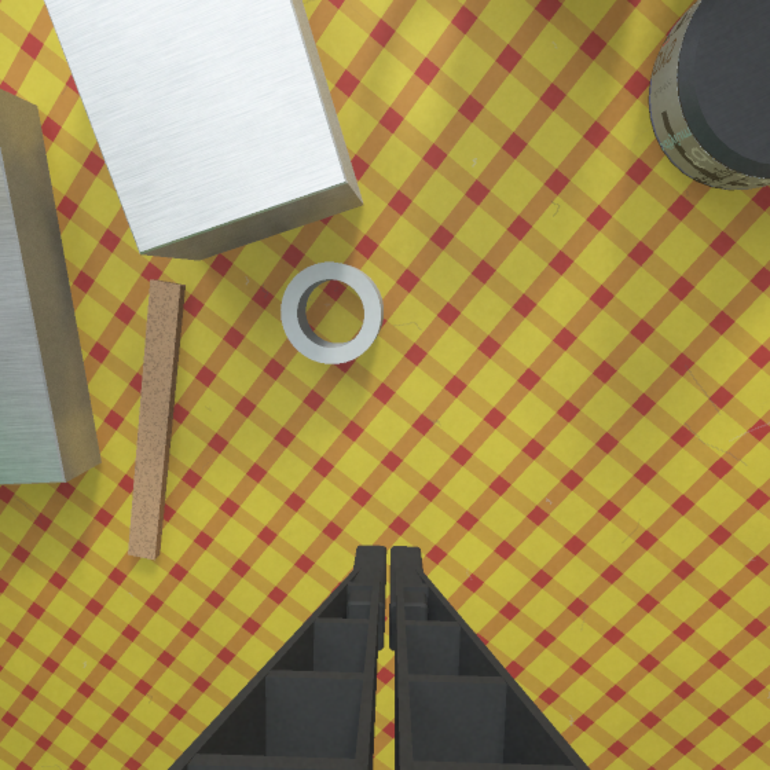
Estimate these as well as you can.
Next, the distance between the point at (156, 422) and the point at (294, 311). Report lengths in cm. 10.0 centimeters
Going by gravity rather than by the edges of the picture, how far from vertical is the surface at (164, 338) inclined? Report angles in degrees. 90°
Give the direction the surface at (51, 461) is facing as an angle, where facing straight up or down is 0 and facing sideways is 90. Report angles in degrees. 1°
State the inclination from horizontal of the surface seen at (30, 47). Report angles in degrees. 0°
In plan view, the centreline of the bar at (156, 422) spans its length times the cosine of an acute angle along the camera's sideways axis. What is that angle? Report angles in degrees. 80°
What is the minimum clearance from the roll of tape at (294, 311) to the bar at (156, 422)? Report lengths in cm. 5.5 centimeters
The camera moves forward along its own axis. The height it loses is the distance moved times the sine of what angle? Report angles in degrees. 78°
